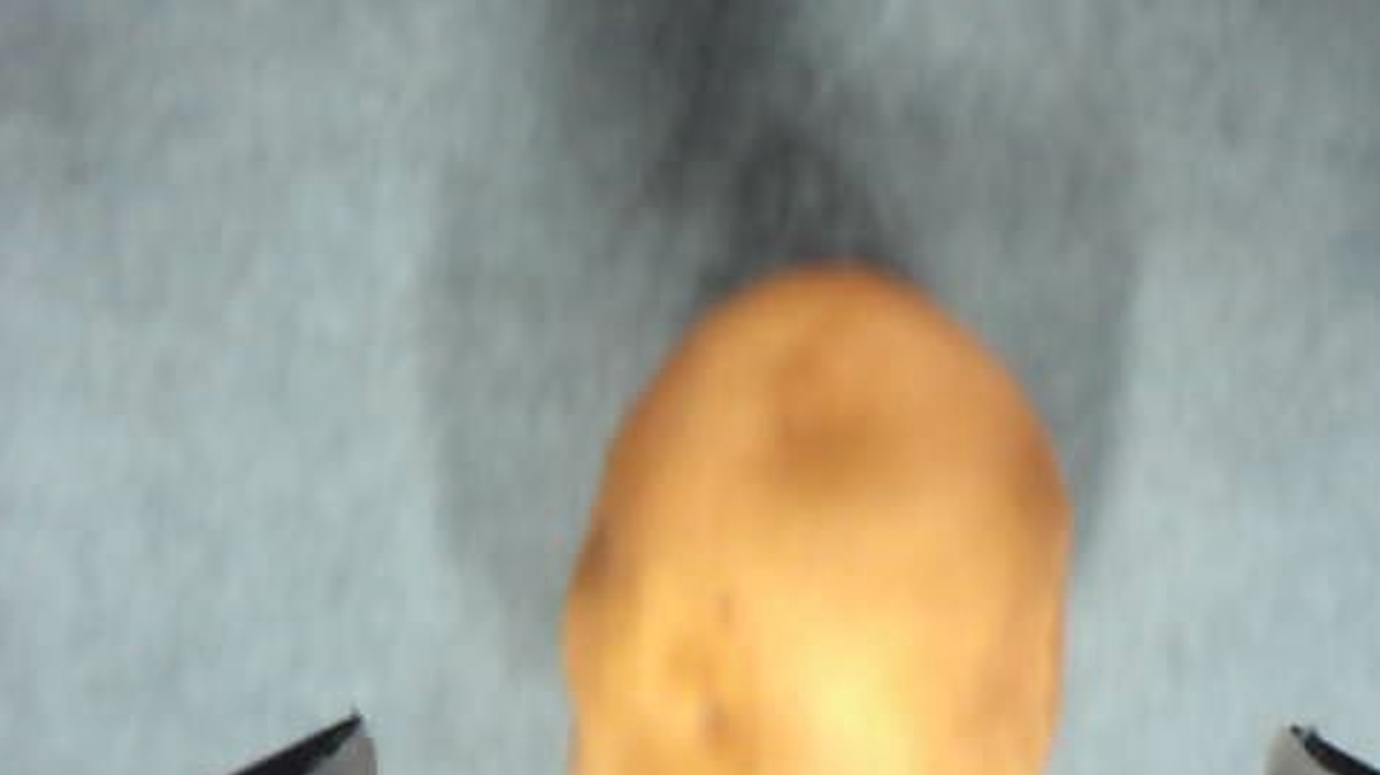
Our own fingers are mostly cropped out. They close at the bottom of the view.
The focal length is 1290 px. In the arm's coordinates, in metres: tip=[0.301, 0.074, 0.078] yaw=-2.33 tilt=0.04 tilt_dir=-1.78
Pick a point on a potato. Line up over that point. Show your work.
Potato: at (822, 652)
Where the gripper would land: (840, 718)
Error right in the picture ≈ -0.003 m
Error up in the picture ≈ 0.007 m
Picture right, in the arm's axes = (cos(yaw), sin(yaw)) = (cos(-2.33), sin(-2.33)) = (-0.688, -0.725)
Picture up, in the arm's axes = (-sin(yaw), cos(yaw)) = (0.725, -0.688)
Move = error right · picture right + error up · picture up = -0.003 · (-0.688, -0.725) + 0.007 · (0.725, -0.688) = (0.007, -0.003) m
Target = tip + move = (0.301, 0.074) + (0.007, -0.003) = (0.308, 0.071) m
Length of the move = √(0.007² + (-0.003)²) = 0.008 m
Lined up before the move (within 0.02 m)? 0.008 < 0.02, so yes
